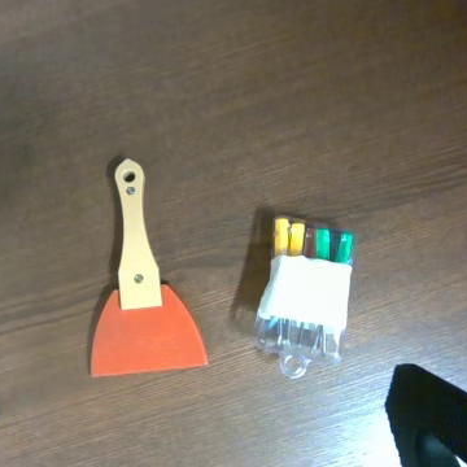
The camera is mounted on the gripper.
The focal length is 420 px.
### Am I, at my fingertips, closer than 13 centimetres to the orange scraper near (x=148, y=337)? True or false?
False.

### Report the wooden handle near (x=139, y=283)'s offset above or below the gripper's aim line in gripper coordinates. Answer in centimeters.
11.4 down

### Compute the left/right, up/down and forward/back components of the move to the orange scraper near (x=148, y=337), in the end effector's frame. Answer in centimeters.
2.6 left, then 15.5 down, then 21.2 forward

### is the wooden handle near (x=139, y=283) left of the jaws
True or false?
True.

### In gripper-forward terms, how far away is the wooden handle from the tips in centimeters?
23.1

